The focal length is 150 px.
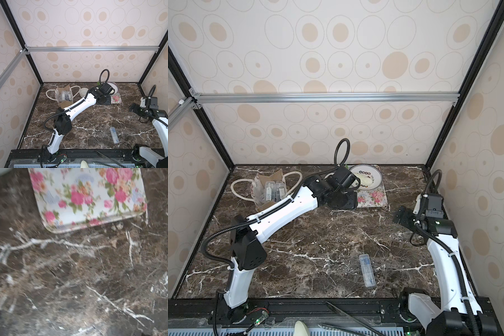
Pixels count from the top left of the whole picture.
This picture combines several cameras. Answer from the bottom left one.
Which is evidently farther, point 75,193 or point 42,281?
point 75,193

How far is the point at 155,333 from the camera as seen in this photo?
314 millimetres

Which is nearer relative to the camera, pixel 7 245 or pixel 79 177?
pixel 7 245

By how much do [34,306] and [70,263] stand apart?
9.2 centimetres

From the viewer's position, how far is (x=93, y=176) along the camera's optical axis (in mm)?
293

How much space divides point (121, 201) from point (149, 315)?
235mm

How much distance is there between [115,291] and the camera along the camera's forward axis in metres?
0.29

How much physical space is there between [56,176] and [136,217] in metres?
0.18

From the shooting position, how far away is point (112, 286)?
0.29m

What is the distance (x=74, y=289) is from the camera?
0.27m

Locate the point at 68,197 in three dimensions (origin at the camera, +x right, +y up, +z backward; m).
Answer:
(-0.027, 0.092, -0.278)

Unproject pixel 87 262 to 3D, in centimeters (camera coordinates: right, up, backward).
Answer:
(0.7, -2.0, -28.3)

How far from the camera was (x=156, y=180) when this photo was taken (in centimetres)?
33.6

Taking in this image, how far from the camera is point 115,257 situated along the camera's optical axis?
299 mm

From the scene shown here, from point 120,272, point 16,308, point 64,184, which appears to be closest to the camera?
point 16,308

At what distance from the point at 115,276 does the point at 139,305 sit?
8.2 centimetres

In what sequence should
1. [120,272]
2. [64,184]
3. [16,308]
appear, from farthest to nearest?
[120,272] → [64,184] → [16,308]

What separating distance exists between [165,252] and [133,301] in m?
0.13

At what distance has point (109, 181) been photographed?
0.991ft

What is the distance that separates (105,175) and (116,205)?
2.32 inches

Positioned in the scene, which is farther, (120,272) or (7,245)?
(120,272)

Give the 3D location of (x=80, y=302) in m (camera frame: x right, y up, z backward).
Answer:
(-0.005, -0.088, -0.276)

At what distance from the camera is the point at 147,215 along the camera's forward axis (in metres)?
0.32
